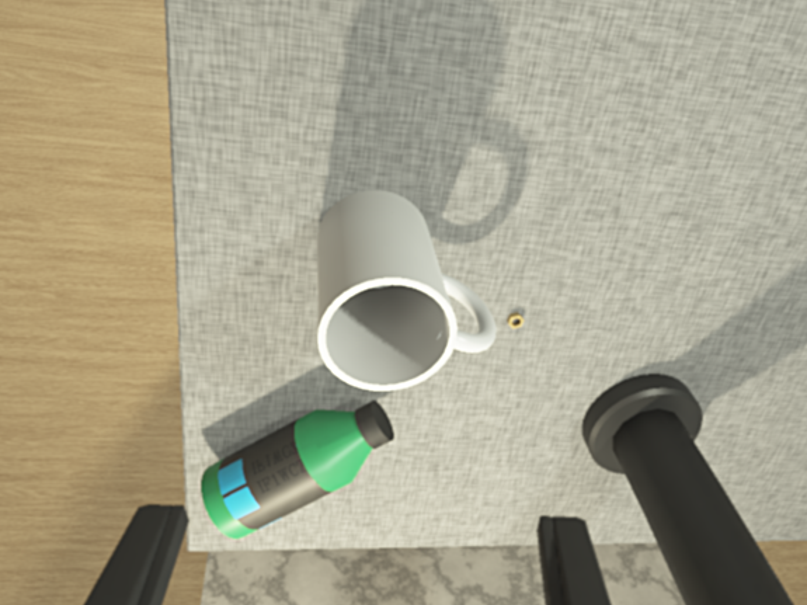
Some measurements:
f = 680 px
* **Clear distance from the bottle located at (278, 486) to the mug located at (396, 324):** 8 cm
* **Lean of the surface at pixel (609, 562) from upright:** 0°
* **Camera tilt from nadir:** 34°
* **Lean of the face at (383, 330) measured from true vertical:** 0°
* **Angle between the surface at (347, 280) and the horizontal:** 90°
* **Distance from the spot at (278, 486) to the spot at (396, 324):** 14 cm
